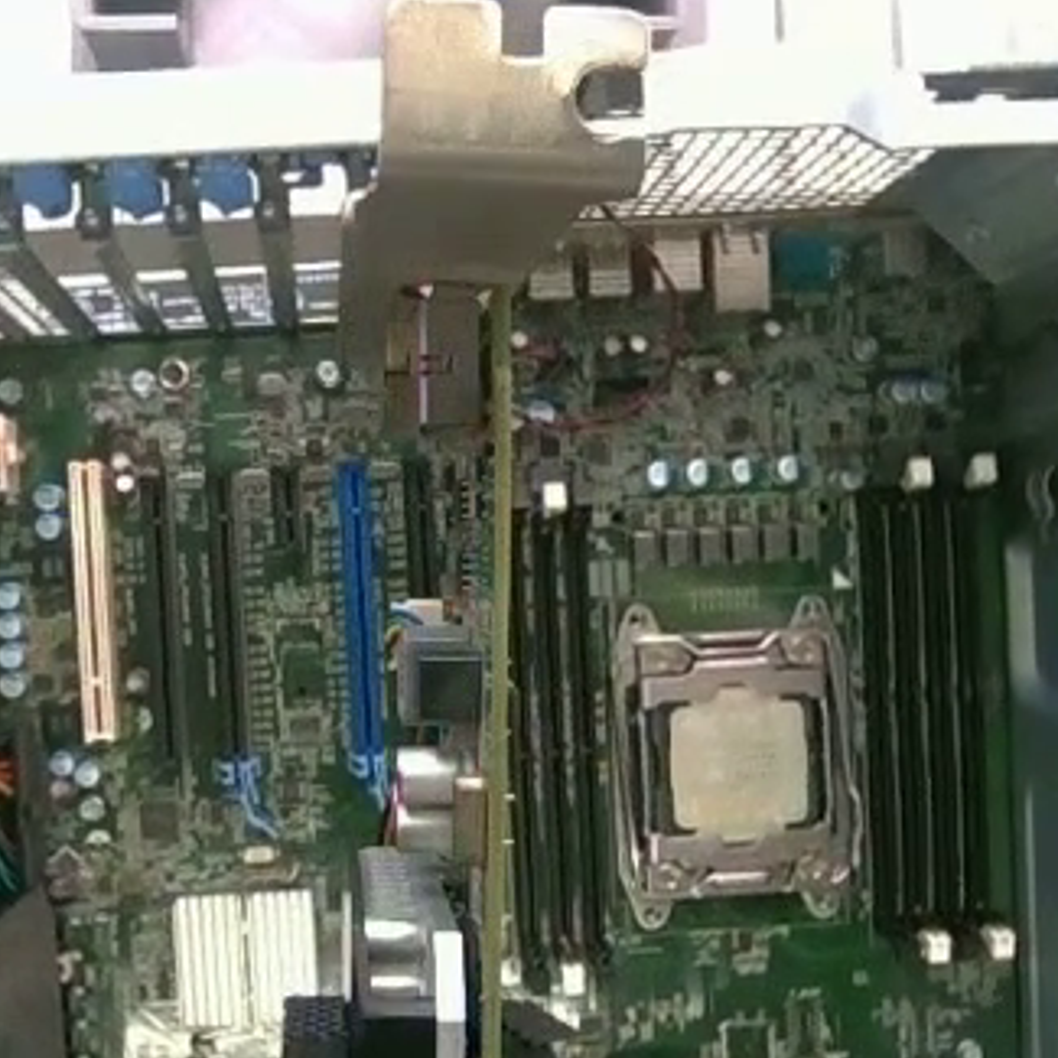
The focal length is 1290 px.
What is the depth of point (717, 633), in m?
0.40
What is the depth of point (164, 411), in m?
0.40
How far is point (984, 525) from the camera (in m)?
0.41
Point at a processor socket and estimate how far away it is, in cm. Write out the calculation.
Position in the image: (737, 792)
Edges: (729, 632), (740, 892)
Size in the image = √((740 − 729)² + (892 − 632)²) = 260 px
Physical size ≈ 8.2 cm
Distance = focal length × physical size / size in the image = 1290 × 8.2 / 260 = 40.7 cm
